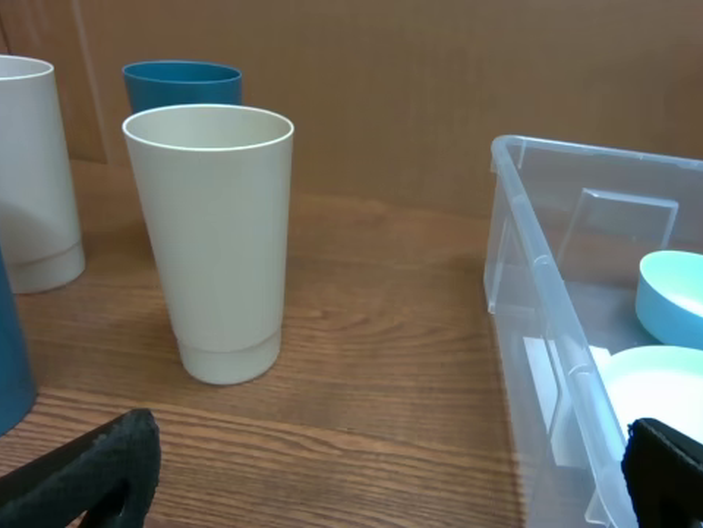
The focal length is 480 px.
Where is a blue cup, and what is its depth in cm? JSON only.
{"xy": [177, 88], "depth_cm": 34.5}
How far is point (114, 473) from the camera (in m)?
0.080
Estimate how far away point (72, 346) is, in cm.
33.6
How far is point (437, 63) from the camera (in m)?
0.529
